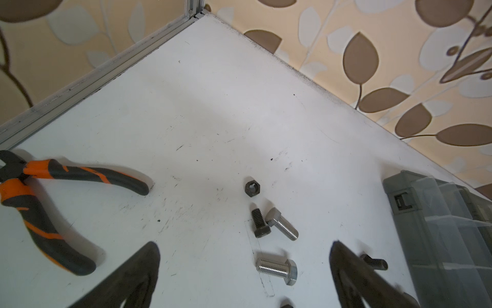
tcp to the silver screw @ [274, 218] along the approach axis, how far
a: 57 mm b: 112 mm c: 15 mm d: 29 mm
b
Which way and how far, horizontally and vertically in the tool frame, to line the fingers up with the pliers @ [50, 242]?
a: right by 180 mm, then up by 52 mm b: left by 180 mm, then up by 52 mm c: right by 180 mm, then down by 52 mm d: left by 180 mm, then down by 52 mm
d
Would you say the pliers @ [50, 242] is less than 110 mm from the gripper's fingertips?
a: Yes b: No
b
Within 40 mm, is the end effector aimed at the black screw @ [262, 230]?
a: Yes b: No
b
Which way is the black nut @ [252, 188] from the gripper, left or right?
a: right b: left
a
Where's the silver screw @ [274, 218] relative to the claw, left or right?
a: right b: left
a
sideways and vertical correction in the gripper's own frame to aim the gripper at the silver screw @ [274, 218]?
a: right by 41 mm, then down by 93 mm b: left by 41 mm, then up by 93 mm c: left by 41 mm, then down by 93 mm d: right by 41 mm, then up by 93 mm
a
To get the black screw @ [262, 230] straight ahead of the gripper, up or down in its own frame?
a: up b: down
b
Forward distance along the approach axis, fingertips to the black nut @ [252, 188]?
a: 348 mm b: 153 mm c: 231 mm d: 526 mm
b
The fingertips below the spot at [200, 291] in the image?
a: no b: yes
a
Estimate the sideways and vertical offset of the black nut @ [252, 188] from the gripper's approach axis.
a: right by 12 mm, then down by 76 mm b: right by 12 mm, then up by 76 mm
a
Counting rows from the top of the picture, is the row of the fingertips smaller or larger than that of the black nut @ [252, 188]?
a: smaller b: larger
b
